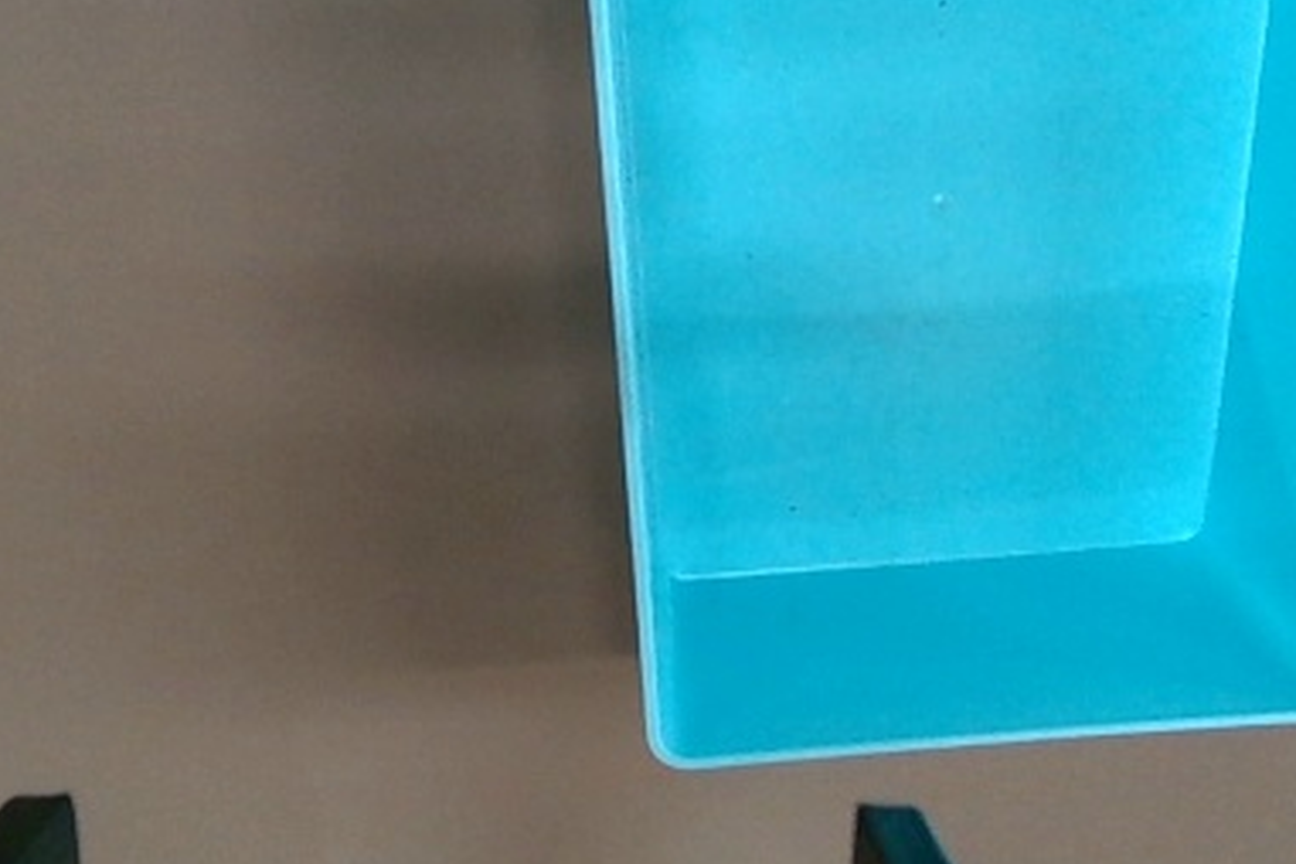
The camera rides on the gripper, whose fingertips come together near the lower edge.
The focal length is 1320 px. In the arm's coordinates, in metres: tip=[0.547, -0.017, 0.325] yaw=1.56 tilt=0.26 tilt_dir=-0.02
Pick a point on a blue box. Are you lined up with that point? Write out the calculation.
Blue box: at (1045, 39)
Spot straight below the gripper: (527, 186)
Offset right in the picture ~ 0.178 m
Offset up in the picture ~ 0.050 m
Picture right, in the arm's axes = (cos(yaw), sin(yaw)) = (cos(1.56), sin(1.56)) = (0.011, 1.000)
Picture up, in the arm's axes = (-sin(yaw), cos(yaw)) = (-1.000, 0.011)
Move = offset right * picture right + offset up * picture up = 0.178 * (0.011, 1.000) + 0.050 * (-1.000, 0.011) = (-0.048, 0.179) m
Goal = tip + move = (0.547, -0.017) + (-0.048, 0.179) = (0.499, 0.162) m
Length of the move = sqrt((-0.048)**2 + 0.179**2) = 0.185 m
Lined up (within 0.02 m)? 0.185 >= 0.02, so no
